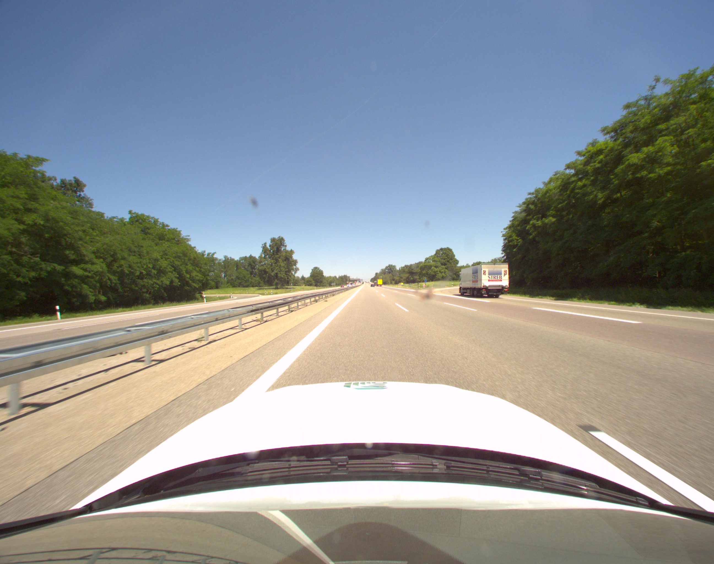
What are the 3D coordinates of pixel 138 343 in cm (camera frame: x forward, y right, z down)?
(471, -393, 111)

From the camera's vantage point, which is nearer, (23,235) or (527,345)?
(527,345)

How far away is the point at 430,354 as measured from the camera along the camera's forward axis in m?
5.82

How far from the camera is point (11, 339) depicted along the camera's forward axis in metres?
10.4

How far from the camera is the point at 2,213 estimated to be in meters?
19.7

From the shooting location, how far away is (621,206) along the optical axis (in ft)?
83.6

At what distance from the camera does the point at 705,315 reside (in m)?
11.8

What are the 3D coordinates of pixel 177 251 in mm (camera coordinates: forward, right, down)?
(41243, -28479, -4424)

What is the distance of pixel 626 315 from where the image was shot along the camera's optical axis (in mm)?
11993

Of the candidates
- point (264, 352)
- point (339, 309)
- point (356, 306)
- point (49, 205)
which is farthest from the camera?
point (49, 205)

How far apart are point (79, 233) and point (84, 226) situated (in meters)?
2.41

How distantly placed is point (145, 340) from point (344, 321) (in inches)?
277

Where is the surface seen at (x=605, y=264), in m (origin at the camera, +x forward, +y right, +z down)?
(24.74, 22.53, -1.44)

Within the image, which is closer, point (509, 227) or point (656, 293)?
point (656, 293)

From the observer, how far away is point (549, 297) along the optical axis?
24.5 meters

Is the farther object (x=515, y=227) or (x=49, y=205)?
(x=515, y=227)

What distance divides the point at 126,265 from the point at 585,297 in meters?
47.5

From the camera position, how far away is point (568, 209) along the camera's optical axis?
3007 centimetres

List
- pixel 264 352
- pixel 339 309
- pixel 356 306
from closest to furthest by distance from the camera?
1. pixel 264 352
2. pixel 339 309
3. pixel 356 306

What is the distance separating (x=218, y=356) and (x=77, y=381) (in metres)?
2.12

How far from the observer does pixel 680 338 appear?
6.98 metres

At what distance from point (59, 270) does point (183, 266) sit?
19042 mm

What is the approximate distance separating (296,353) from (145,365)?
9.70 feet
